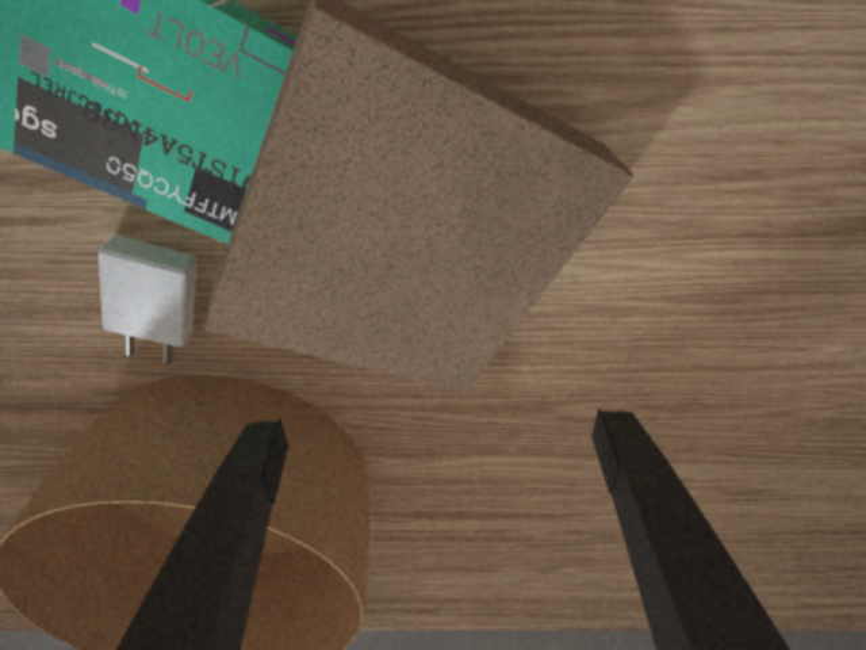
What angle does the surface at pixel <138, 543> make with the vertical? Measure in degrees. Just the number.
7

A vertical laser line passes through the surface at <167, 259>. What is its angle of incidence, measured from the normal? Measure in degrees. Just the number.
88

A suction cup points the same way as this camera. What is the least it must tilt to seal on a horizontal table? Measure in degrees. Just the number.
37

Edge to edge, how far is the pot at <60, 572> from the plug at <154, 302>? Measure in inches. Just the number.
0.6

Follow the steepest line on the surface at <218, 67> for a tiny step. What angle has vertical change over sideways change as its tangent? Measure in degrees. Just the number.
0

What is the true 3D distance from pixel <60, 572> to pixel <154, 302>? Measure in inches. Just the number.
7.5

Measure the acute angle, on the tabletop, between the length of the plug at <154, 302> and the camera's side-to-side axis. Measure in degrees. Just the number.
72

